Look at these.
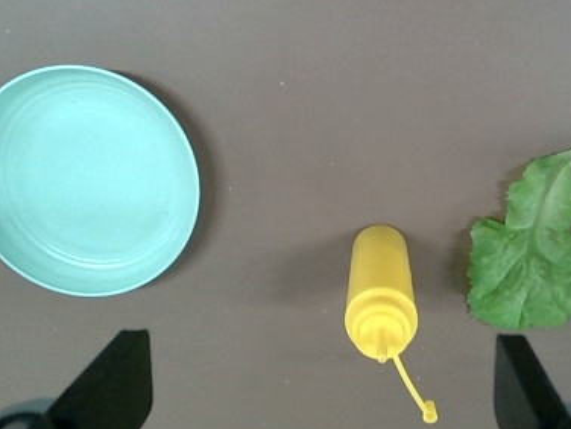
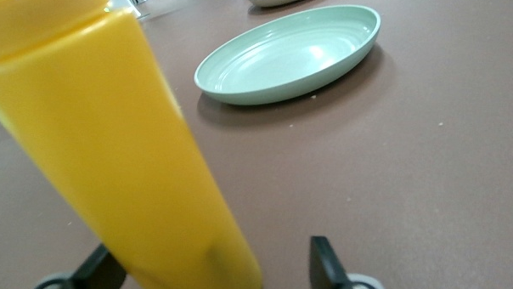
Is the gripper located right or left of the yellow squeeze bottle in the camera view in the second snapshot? right
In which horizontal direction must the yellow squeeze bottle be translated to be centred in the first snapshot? left
